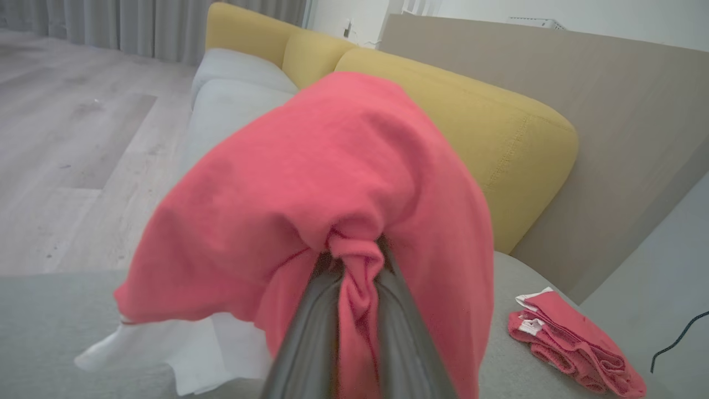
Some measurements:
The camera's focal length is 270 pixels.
Prompt: Check whether the distance from the camera to the surface at column 234, row 27 exceeds 300 centimetres. Format: JSON
Response: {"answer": false}

Prompt: How far into the scene is the surface at column 133, row 20, counting from the camera in cm? Format: JSON
Response: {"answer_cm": 243.4}

Prompt: The surface at column 458, row 26 or the surface at column 592, row 170: which one is farther away from the camera? Format: JSON
Response: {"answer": "surface at column 458, row 26"}

Prompt: Taking depth into account, what's the distance between the surface at column 133, row 20 and the surface at column 592, row 170 in cm? Format: JSON
Response: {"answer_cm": 366.4}

Prompt: I'm checking: the surface at column 232, row 33 further than 100 centimetres from the camera? Format: JSON
Response: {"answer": true}

Prompt: What's the depth to the surface at column 52, row 262 in cm? Format: JSON
Response: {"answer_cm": 62.4}

Prompt: distance from camera to the surface at column 597, row 170 in cm? Format: JSON
Response: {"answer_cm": 66.5}

Prompt: If you stretched a string from the surface at column 232, row 33 straight to the surface at column 52, row 262, how long would it be in cm? Format: JSON
Response: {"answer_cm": 222.6}

